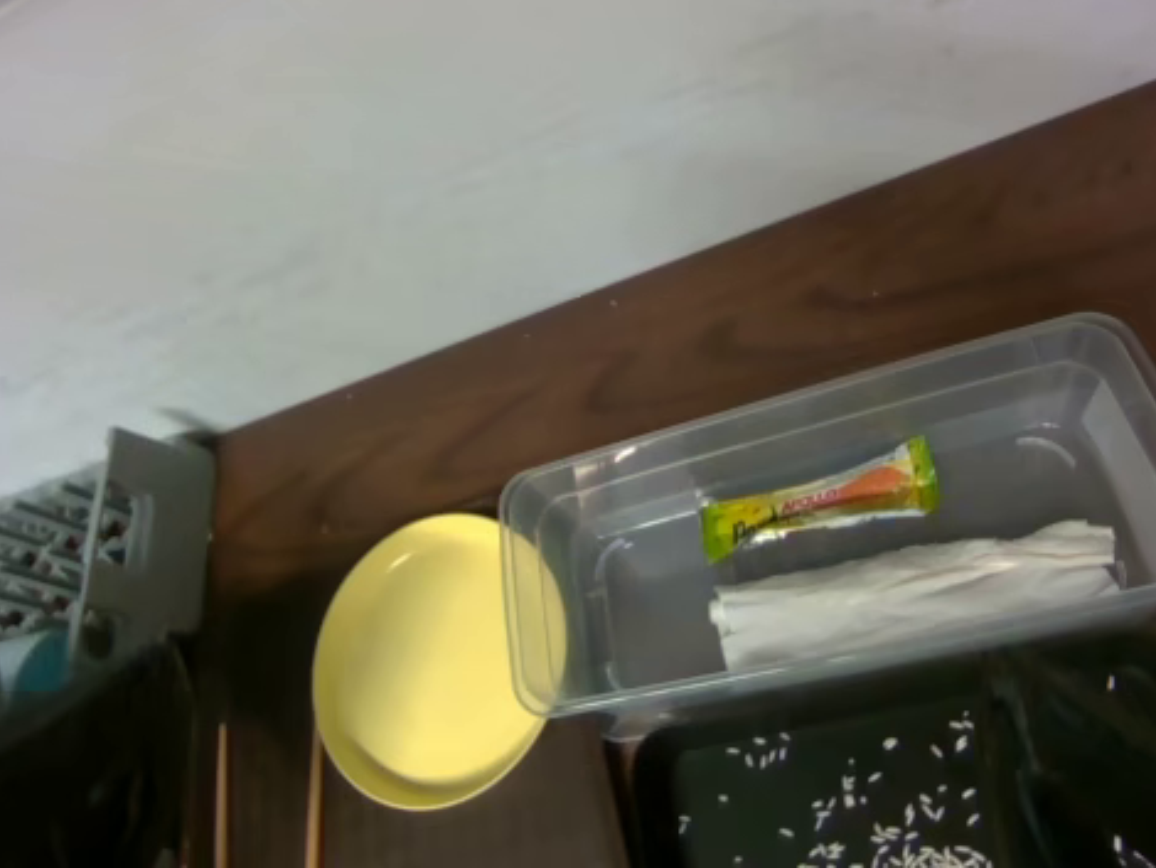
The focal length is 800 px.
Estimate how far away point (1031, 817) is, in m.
0.080
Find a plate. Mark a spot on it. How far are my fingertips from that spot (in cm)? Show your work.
Where the fingertips would meet: pixel (571, 715), depth ~ 9.5 cm
Plate: pixel (429, 731), depth ~ 51.4 cm
Forward = object depth - fingertip depth = 51.4 - 9.5 = 41.9 cm
Right of the fingertips ~ -9.3 cm
Down from the fingertips ~ 16.5 cm
Distance = sqrt(forward**2 + right**2 + down**2) = sqrt(41.9**2 + (-9.3)**2 + 16.5**2) = 46.0 cm
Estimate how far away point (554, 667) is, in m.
0.426
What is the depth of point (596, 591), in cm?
50.3
